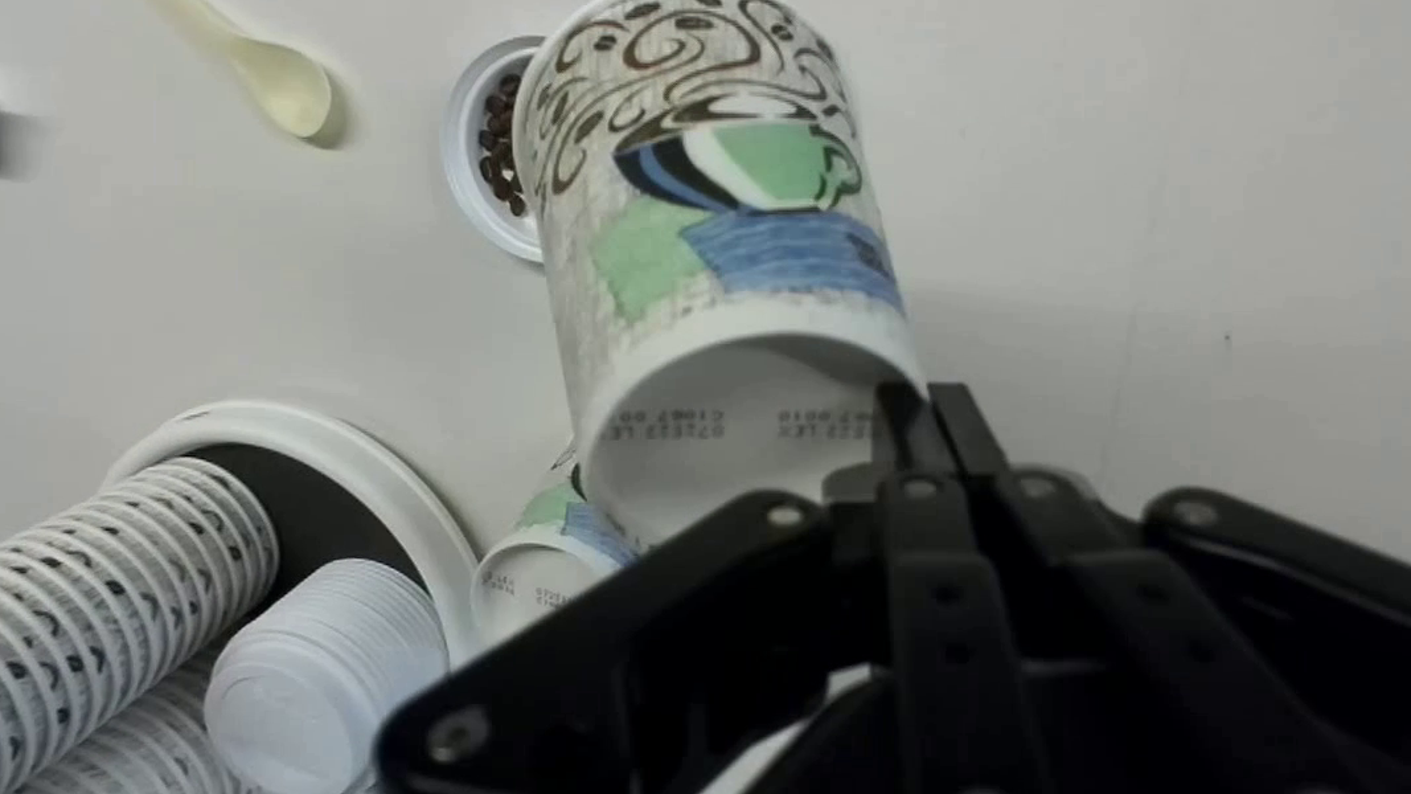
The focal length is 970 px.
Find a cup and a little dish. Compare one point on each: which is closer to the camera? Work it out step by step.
Cup: pixel (708, 151), depth ~ 17.7 cm
Little dish: pixel (466, 139), depth ~ 41.7 cm
Depths: 17.7 < 41.7
Closer: cup
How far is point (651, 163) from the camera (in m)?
0.178
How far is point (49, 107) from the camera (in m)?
0.481
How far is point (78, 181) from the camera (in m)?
0.489
